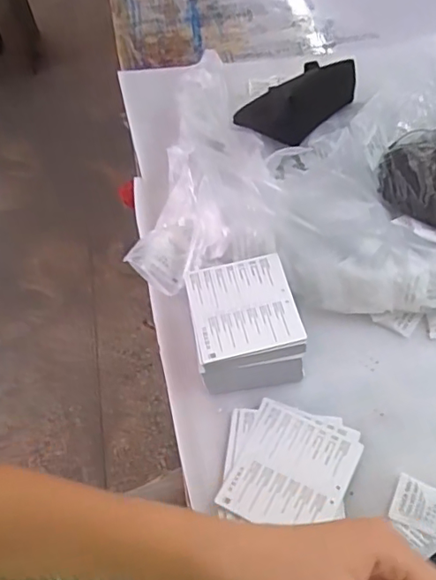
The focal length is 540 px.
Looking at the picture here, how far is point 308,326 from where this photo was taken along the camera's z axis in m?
0.53

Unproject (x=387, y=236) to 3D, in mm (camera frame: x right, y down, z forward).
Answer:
(162, -51, 516)

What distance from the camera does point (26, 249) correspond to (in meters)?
1.79

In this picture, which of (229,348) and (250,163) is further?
(250,163)

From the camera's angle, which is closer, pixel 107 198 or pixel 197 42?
pixel 197 42

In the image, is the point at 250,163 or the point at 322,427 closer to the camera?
the point at 322,427

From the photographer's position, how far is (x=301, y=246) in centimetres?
52.8

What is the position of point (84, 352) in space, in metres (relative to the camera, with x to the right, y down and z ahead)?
(-0.363, 0.172, 1.490)

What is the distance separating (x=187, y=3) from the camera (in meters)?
0.96

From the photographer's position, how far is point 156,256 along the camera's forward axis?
552 mm

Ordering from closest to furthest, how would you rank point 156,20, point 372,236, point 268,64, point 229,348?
point 229,348
point 372,236
point 268,64
point 156,20

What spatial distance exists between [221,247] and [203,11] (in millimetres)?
593

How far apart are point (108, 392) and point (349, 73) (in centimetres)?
97.5

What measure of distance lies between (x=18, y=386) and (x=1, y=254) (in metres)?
0.56

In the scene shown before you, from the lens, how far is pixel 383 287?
51.4 cm

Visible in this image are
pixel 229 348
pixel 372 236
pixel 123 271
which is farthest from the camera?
pixel 123 271

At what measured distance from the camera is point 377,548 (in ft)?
0.86

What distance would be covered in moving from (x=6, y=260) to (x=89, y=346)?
20.04 inches

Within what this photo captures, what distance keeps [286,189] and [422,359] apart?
0.21 meters

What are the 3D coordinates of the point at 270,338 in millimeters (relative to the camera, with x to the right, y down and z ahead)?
(44, 41, 453)

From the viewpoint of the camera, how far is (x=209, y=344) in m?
0.46

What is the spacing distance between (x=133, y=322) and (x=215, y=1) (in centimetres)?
85.8

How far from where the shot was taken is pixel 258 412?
0.47 metres
